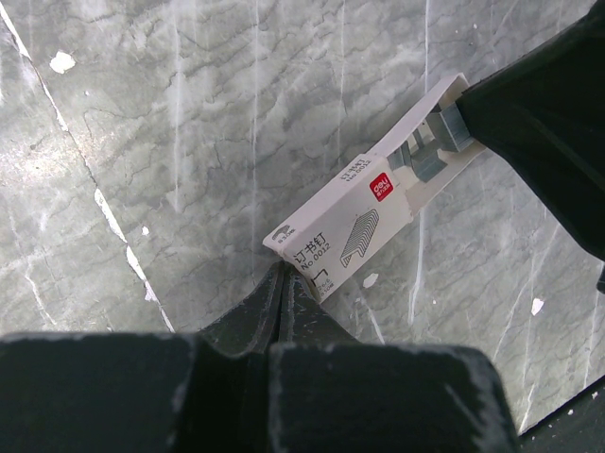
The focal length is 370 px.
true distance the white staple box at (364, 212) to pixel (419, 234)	0.048 m
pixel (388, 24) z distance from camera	0.152 m
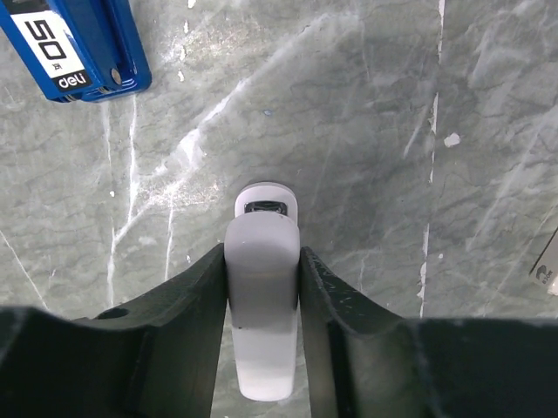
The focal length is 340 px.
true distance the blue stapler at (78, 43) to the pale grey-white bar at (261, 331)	0.124 m
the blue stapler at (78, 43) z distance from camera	0.111 m
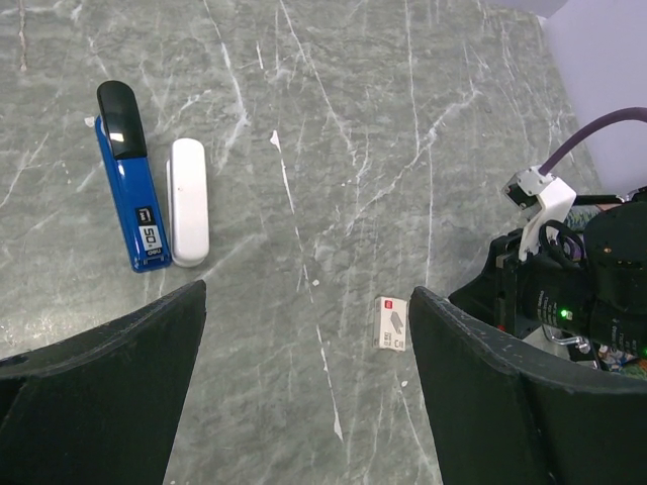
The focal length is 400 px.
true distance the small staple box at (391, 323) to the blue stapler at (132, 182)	0.275 m
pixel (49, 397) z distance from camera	0.065 m
